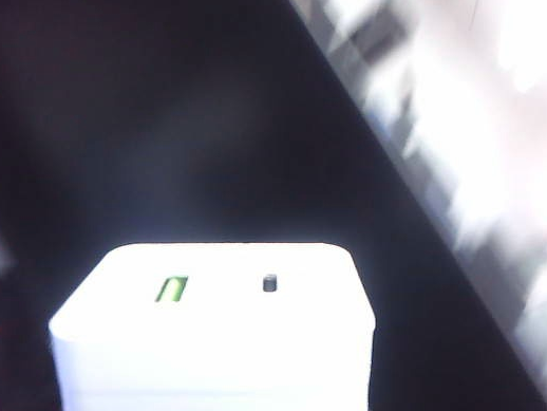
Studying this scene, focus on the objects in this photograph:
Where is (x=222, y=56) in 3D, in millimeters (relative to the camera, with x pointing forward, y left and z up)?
(379, 40, 116)

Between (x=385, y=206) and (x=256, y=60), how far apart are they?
14.8 cm

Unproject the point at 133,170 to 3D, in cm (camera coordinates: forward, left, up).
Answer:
(41.9, 12.1, 3.0)

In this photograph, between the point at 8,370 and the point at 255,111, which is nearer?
the point at 255,111

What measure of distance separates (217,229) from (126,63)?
160 mm

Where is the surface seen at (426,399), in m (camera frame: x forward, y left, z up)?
(0.373, -0.119, -0.152)

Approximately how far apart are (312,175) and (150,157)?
144 millimetres

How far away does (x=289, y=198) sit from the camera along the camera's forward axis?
372 mm

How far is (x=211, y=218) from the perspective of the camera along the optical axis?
1.314 feet

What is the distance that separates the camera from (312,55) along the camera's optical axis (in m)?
0.357

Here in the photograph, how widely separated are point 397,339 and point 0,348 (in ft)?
1.486

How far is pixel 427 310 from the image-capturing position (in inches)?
14.21

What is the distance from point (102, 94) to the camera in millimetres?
423

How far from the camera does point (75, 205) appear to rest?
0.445 meters

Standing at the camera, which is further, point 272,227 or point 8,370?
point 8,370

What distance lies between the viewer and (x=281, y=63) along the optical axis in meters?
0.362

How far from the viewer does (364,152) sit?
354 millimetres

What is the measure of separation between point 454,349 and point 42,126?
1.325ft

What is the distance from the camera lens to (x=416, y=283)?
36.0 centimetres
